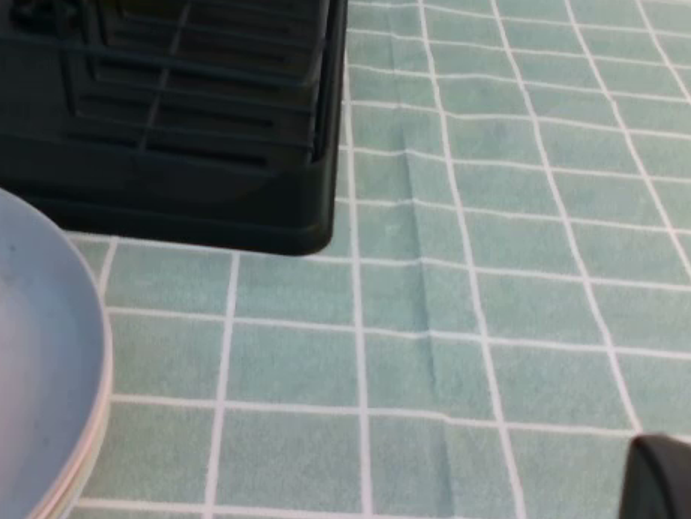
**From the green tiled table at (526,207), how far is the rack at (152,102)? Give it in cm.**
18.1

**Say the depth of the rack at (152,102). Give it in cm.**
42.0

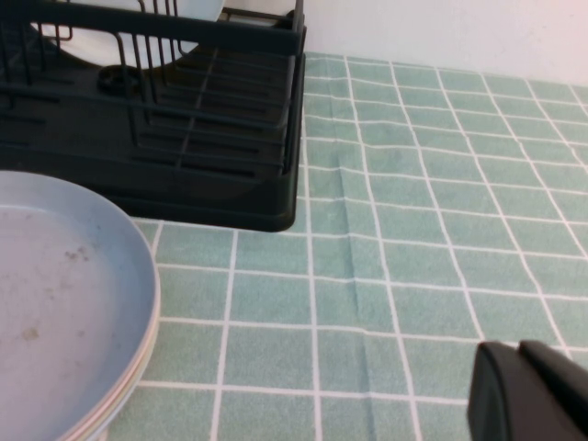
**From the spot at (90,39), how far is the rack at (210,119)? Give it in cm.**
14.8

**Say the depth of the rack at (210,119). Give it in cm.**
44.1

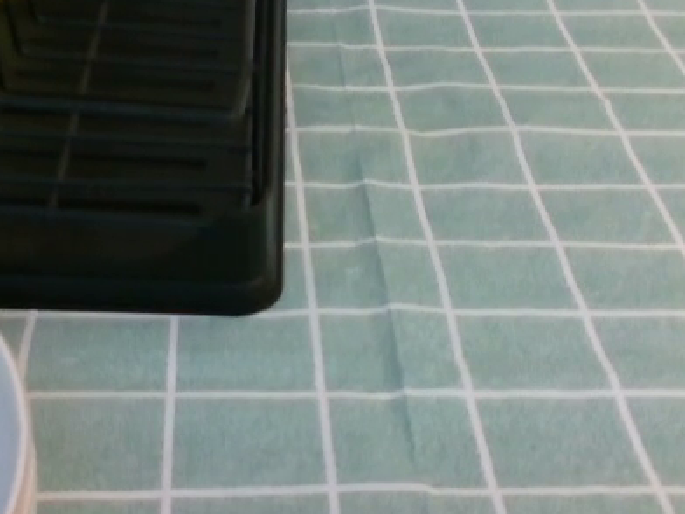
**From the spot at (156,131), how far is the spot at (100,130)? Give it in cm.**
2.3

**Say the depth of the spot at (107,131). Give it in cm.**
43.1

